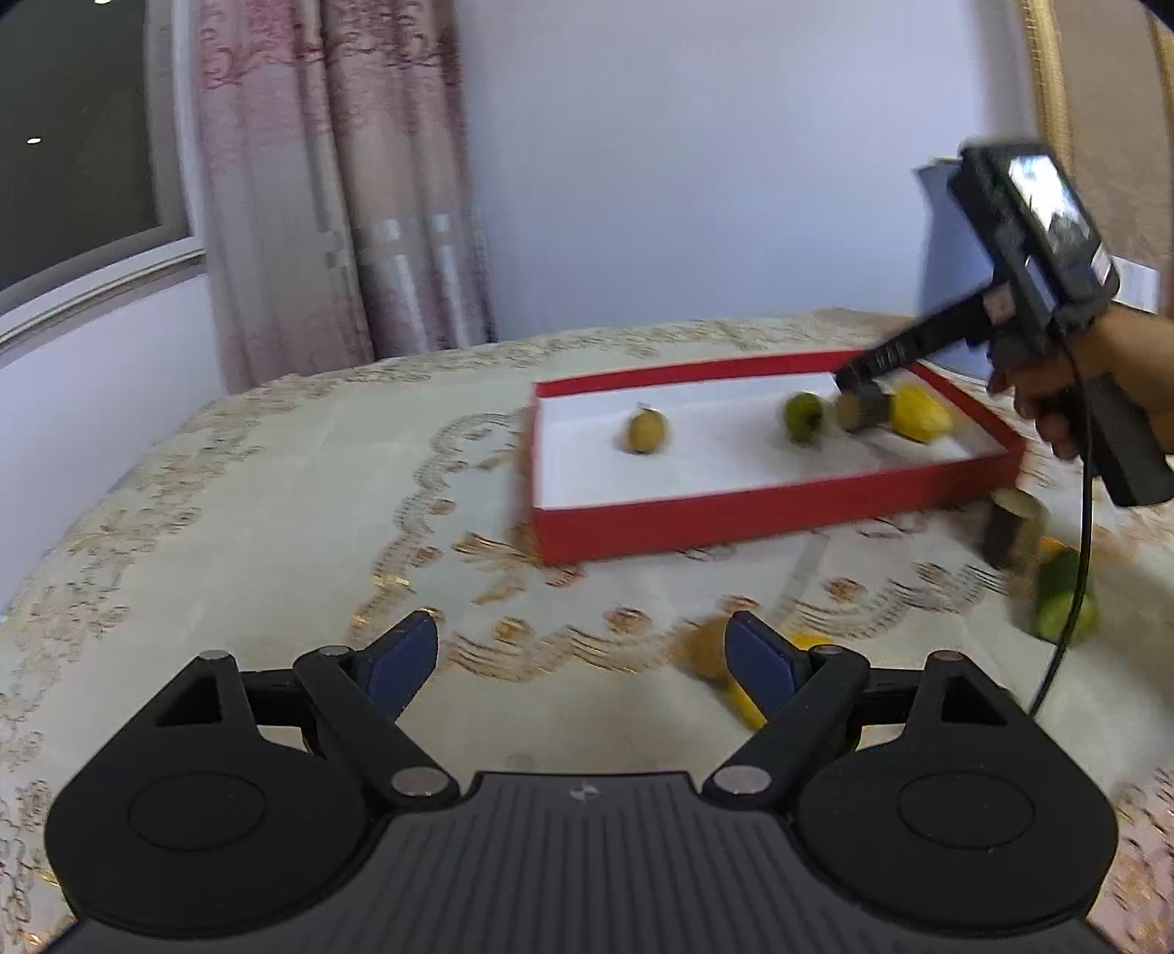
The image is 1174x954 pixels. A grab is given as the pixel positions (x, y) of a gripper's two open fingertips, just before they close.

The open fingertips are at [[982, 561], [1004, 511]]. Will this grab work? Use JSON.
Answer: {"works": true}

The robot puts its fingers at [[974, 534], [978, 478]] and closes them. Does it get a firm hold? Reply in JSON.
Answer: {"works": false, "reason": "finger_hits_object"}

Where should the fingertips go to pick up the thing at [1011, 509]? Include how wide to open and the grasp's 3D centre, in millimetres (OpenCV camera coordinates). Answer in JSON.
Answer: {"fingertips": [[974, 517], [1050, 556]], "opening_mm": 54, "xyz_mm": [240, 27, 238]}

